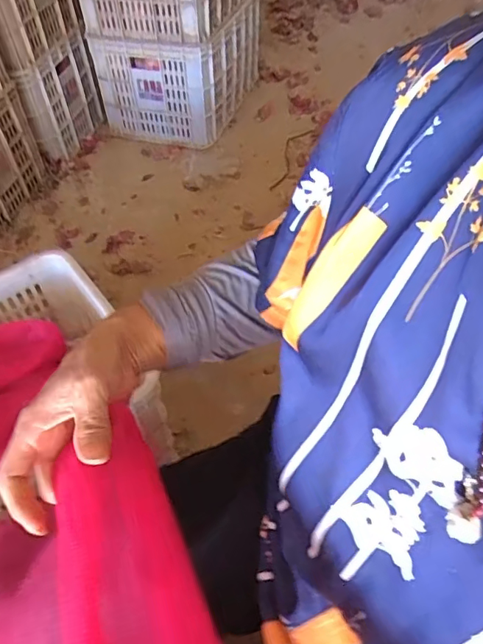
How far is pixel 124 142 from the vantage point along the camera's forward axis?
1507mm

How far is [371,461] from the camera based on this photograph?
27.7cm

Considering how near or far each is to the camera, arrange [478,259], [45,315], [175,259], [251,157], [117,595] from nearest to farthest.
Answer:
[478,259]
[117,595]
[45,315]
[175,259]
[251,157]

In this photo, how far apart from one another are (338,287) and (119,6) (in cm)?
125.9

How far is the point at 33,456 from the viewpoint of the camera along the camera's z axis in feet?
1.14

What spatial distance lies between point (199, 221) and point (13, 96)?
56.1cm

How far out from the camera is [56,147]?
143.0 cm

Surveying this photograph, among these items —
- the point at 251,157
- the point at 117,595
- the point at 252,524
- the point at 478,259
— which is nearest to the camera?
the point at 478,259

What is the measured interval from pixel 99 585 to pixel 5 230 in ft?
3.80

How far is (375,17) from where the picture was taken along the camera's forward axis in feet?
6.72

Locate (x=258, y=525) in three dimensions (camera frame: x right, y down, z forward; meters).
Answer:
(0.014, 0.174, 0.437)

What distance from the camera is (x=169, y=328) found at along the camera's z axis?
415mm

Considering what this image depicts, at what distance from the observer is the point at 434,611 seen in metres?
0.26

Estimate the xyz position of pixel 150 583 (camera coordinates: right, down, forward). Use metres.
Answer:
(-0.060, 0.172, 0.332)

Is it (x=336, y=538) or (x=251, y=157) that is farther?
(x=251, y=157)

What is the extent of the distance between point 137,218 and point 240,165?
0.33 metres

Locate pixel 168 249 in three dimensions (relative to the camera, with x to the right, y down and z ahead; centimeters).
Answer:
(-17.9, -17.7, 123.7)

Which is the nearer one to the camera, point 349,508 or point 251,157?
point 349,508

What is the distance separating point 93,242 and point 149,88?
0.47 meters

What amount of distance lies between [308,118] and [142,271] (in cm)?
77.9

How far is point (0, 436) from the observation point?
0.60m

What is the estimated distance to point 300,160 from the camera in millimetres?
1413

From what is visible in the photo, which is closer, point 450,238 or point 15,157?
point 450,238
